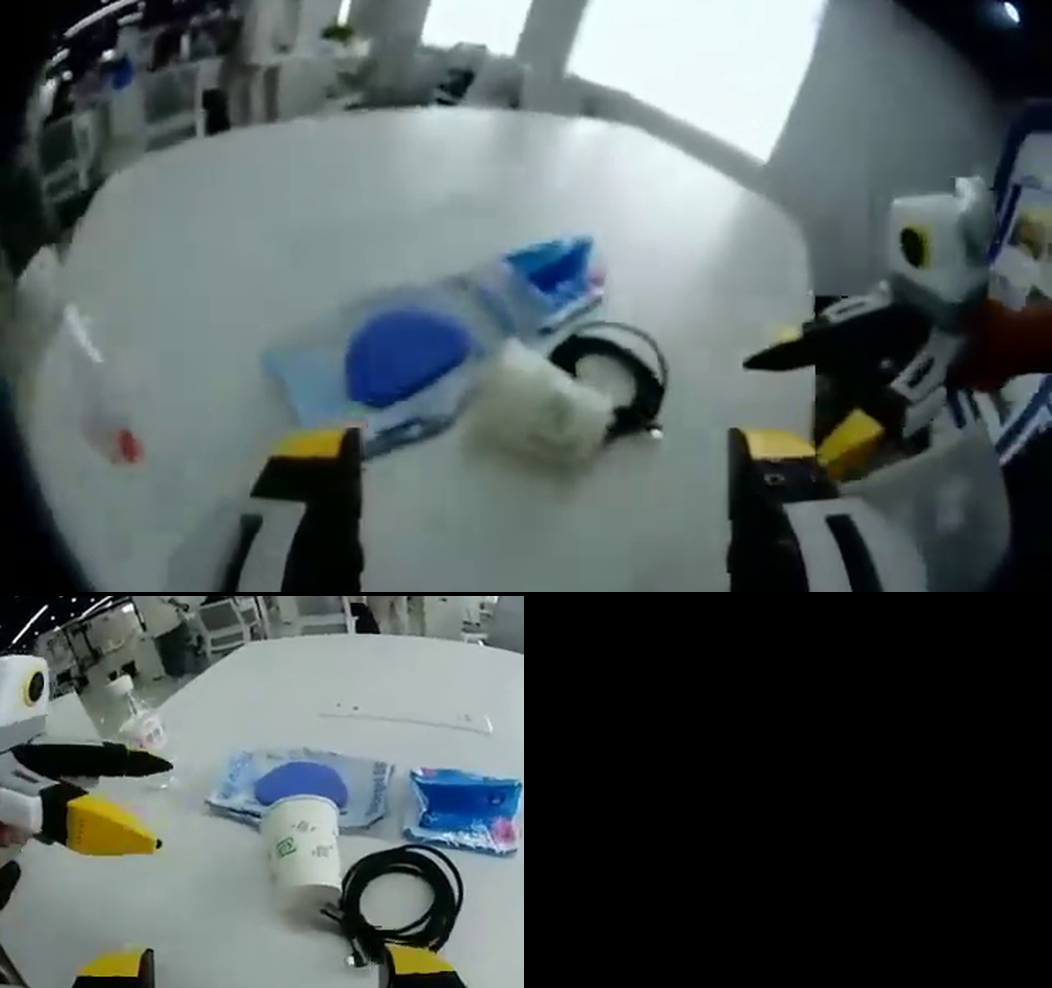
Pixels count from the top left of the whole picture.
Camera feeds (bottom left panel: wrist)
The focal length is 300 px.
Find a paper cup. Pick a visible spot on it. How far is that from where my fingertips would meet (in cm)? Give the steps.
Where the fingertips would meet: pixel (288, 946), depth ≈ 12.8 cm
Paper cup: pixel (304, 844), depth ≈ 22.8 cm
Forward = object depth - fingertip depth = 22.8 - 12.8 = 10.0 cm
Right of the fingertips ≈ 2.0 cm
Down from the fingertips ≈ -4.0 cm
Distance = √(forward² + right² + down²) = √(10.0² + 2.0² + (-4.0)²) = 11.0 cm
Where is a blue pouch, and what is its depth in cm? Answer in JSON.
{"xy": [464, 804], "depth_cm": 25.1}
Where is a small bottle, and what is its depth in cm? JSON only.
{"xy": [139, 728], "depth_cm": 35.4}
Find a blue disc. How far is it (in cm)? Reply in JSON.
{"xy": [299, 785], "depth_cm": 33.8}
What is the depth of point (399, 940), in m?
0.200
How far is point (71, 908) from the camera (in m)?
0.312
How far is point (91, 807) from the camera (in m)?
0.121
